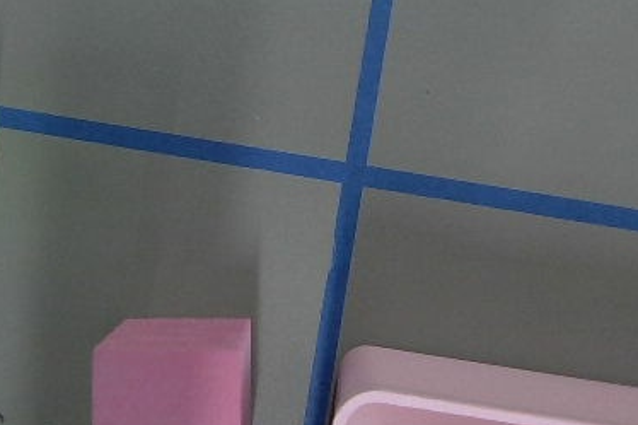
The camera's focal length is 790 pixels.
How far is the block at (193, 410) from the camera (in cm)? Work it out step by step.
Actual size ≈ 6.2 cm
Edges: (94, 410), (249, 410)
Apparent size = 249 − 94 = 155 px
Distance from the camera = focal length × actual size ÷ apparent size = 790 × 6.2 ÷ 155 = 31.6 cm
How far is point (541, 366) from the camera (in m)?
0.372
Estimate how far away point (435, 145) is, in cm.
37.6
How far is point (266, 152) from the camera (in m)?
0.379
